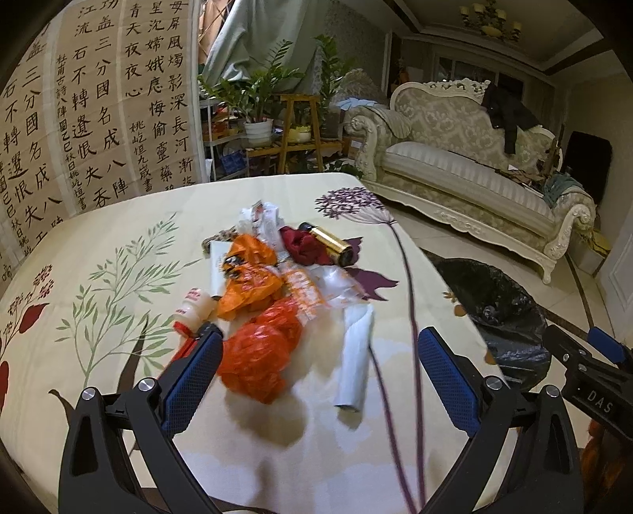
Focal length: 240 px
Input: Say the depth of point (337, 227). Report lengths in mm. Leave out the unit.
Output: 300
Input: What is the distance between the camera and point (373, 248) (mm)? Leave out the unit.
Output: 271
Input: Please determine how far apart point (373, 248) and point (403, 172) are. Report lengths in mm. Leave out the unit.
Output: 1364
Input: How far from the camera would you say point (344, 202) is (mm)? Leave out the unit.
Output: 359
